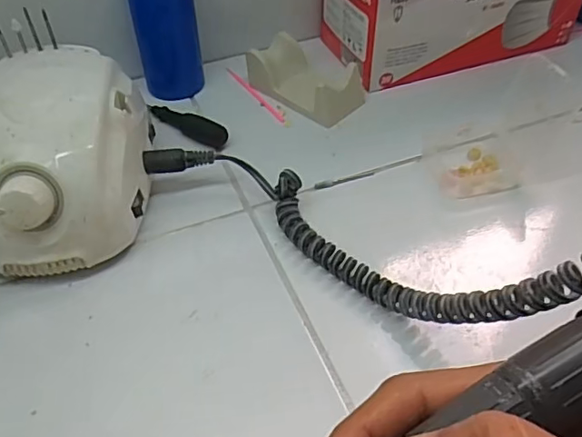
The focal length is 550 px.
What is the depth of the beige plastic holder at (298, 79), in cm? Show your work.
Endpoints: (248, 51), (360, 107)
True size ≈ 10.3 cm
Apparent size = √((360 - 248)² + (107 - 51)²) = 125 px
Distance = focal length × true size / apparent size = 550 × 10.3 / 125 = 45.3 cm
